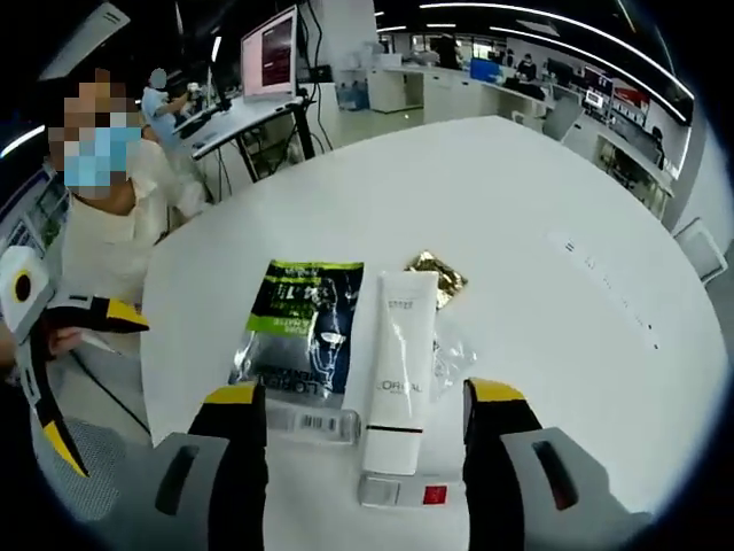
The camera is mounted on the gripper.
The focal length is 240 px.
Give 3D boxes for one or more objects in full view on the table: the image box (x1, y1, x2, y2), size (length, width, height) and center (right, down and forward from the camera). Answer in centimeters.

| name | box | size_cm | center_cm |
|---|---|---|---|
| white cosmetic tube | [362, 272, 438, 475] | [18.5, 5.2, 2.9] | [3.1, 7.1, 19.0] |

